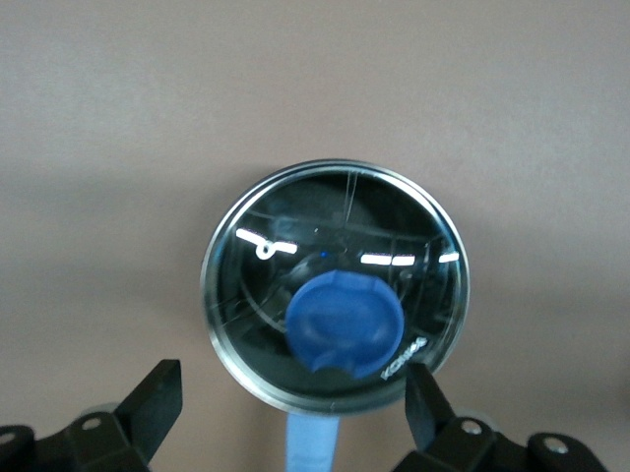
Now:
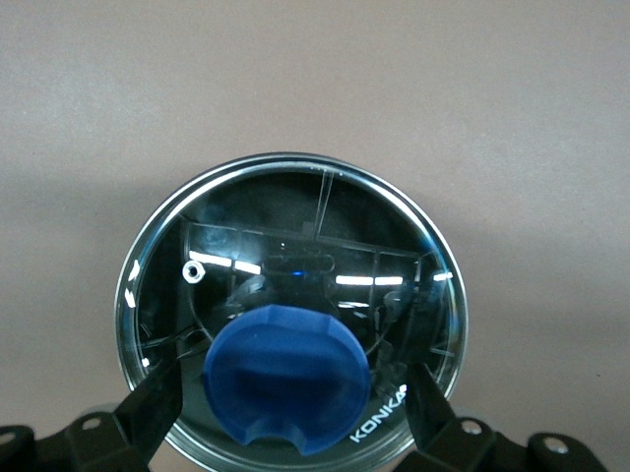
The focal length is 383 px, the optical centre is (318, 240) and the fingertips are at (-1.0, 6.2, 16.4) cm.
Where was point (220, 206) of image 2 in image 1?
[273, 202]
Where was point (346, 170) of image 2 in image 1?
[376, 172]
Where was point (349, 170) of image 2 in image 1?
[379, 172]
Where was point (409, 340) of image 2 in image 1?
[419, 309]
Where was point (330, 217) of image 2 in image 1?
[355, 208]
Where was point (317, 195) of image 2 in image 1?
[344, 189]
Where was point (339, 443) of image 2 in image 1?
[374, 376]
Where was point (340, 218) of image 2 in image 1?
[363, 208]
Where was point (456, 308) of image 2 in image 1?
[460, 280]
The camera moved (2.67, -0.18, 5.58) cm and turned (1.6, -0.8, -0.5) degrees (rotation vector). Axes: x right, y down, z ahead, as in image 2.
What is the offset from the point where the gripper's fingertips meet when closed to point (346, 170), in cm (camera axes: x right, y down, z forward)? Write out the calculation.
Match in image 1: (376, 172)
Lens distortion: small
Without the rotation = (376, 172) rotated by (-1.6, 0.8, 0.5) degrees = (382, 183)
Disparity in x = 382 - 346 = 36 px
Pixels from centre = 382 - 318 = 64 px
Depth = (focal length * move right - pixels from centre * move ahead) / disparity = (383 * 2.67 - 64 * 5.58) / 36 = (1022.61 - 357.12) / 36 = 665.49 / 36 = 18.5 cm
Right of the camera = (x - centre x) * depth / focal length = (346 - 318) * 18.5 / 383 = 1.4 cm
Down from the camera = (y - centre y) * depth / focal length = (170 - 240) * 18.5 / 383 = -3.4 cm
Offset = (right, down, depth) - fingertips = (1.4, -3.4, 18.5) - (-1.0, 6.2, 16.4) = (2.4, -9.6, 2.1) cm
Between the fingers? no
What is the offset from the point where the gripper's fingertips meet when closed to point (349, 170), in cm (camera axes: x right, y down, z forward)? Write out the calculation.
Match in image 1: (379, 172)
Lens distortion: small
Without the rotation = (379, 172) rotated by (-1.6, 0.8, 0.5) degrees = (385, 183)
Disparity in x = 385 - 349 = 36 px
Pixels from centre = 385 - 318 = 67 px
Depth = (focal length * move right - pixels from centre * move ahead) / disparity = (383 * 2.67 - 67 * 5.58) / 36 = (1022.61 - 373.86) / 36 = 648.75 / 36 = 18.0 cm
Right of the camera = (x - centre x) * depth / focal length = (349 - 318) * 18.0 / 383 = 1.5 cm
Down from the camera = (y - centre y) * depth / focal length = (170 - 240) * 18.0 / 383 = -3.3 cm
Offset = (right, down, depth) - fingertips = (1.5, -3.3, 18.0) - (-1.0, 6.2, 16.4) = (2.5, -9.5, 1.6) cm
Between the fingers? no
